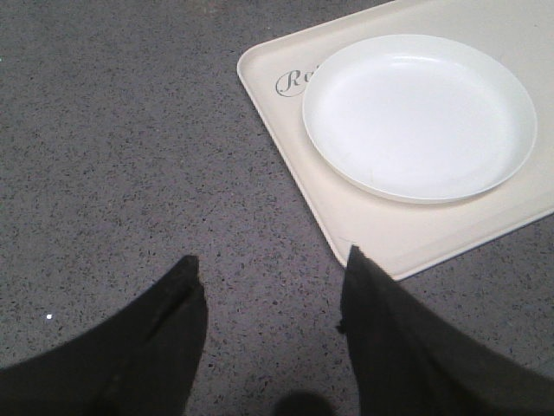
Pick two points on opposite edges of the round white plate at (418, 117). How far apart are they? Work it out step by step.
Actual size ≈ 18.2 cm
Edge pixels: (304, 118), (536, 118)
Size in the image = 536 − 304 = 232 px
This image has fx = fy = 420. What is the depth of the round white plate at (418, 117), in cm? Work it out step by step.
Distance = focal length × actual size / size in the image = 420 × 18.2 / 232 = 32.9 cm
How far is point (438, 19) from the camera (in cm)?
43.8
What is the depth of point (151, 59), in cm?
43.7
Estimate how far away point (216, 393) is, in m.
0.26
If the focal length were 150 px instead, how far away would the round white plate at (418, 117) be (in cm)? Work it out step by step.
Distance = focal length × actual size / size in the image = 150 × 18.2 / 232 = 11.8 cm
